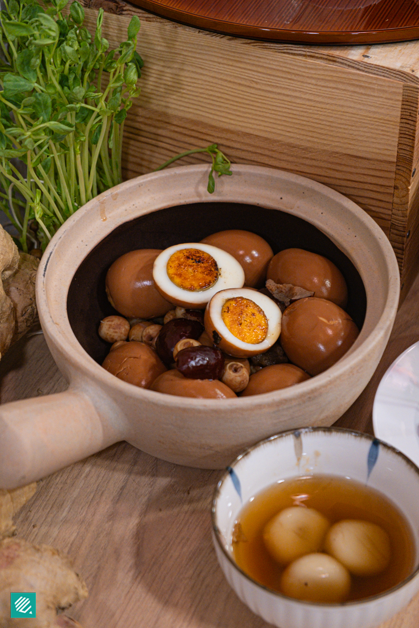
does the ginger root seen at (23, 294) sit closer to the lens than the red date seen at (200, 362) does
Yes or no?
No.

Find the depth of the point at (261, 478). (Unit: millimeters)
That's 459 millimeters.

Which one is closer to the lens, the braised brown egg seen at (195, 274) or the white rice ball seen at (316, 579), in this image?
It's the white rice ball.

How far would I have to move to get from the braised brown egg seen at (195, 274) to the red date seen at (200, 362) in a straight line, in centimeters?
Around 7.6 centimeters.

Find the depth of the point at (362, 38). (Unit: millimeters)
I'd say 506 millimeters.

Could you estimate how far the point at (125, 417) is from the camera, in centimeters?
The depth is 46.3 centimeters.

